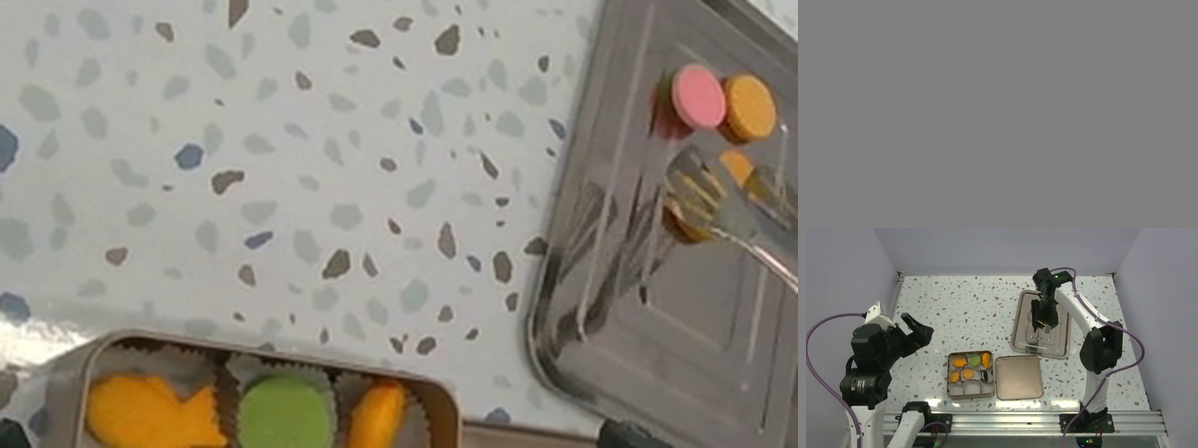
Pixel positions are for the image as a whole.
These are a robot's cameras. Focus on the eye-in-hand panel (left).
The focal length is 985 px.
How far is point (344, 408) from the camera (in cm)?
48.1
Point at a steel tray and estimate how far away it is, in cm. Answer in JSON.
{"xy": [726, 345], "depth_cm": 66.2}
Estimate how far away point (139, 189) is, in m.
0.470
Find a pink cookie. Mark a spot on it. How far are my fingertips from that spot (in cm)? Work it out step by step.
Where the fingertips would meet: at (309, 437), depth ≈ 14.8 cm
Pink cookie: at (698, 99), depth ≈ 67.0 cm
Ahead = object depth − fingertip depth = 67.0 − 14.8 = 52.2 cm
Right of the fingertips ≈ 23.7 cm
Down from the fingertips ≈ -14.5 cm
Total distance = √(ahead² + right² + down²) = √(52.2² + 23.7² + (-14.5)²) = 59.1 cm
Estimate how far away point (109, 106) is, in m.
0.470
